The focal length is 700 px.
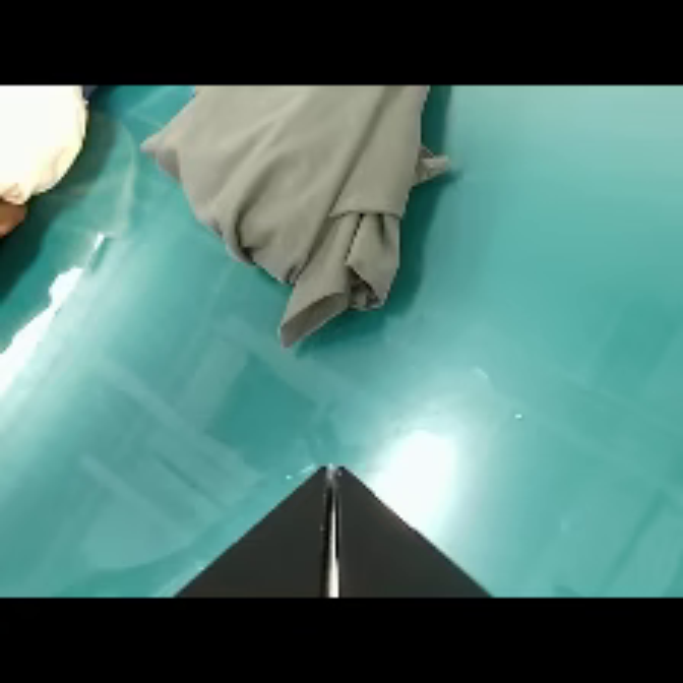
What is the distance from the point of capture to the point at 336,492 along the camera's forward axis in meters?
0.150

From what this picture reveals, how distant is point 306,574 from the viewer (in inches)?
4.70

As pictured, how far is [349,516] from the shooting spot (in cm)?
13.6

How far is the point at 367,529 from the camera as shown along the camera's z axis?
12.9 centimetres

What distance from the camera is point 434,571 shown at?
111mm

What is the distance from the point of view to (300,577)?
11.4 cm
